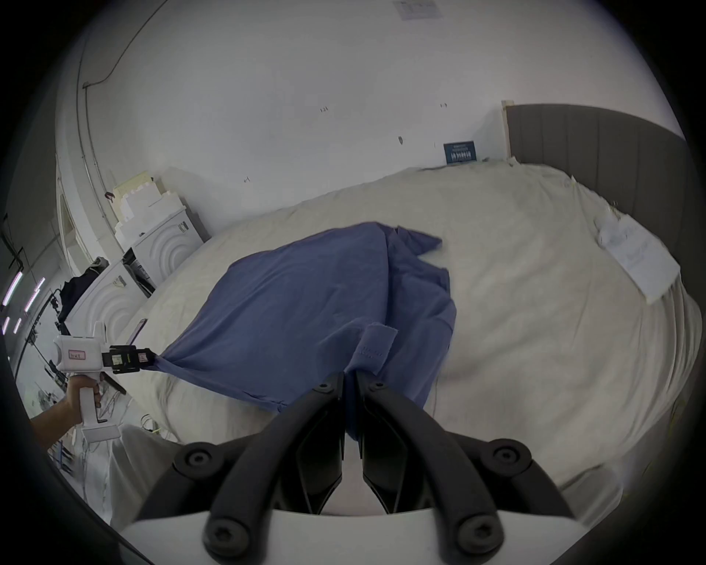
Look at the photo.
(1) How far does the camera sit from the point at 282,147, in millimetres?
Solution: 1022 millimetres
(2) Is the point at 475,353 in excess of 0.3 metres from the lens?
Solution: Nope
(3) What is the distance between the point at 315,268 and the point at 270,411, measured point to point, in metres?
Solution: 0.274 metres
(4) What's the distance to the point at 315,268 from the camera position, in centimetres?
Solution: 41.4 centimetres
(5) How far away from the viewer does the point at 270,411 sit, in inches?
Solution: 8.8 inches
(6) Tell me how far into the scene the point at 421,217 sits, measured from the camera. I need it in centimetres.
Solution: 49.1 centimetres
